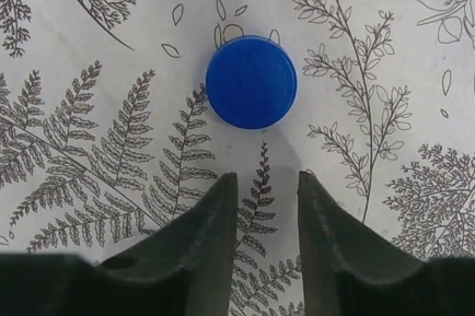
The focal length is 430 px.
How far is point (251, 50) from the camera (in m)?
0.140
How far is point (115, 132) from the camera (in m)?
0.150
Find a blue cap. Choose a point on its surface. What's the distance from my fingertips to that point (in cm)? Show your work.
Where the fingertips would meet: pixel (267, 182), depth ≈ 14.9 cm
Blue cap: pixel (251, 75), depth ≈ 14.2 cm
Ahead = object depth - fingertip depth = 14.2 - 14.9 = -0.7 cm
Right of the fingertips ≈ -0.5 cm
Down from the fingertips ≈ -3.6 cm
Distance = √(ahead² + right² + down²) = √((-0.7)² + (-0.5)² + (-3.6)²) = 3.7 cm
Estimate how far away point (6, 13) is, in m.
0.138
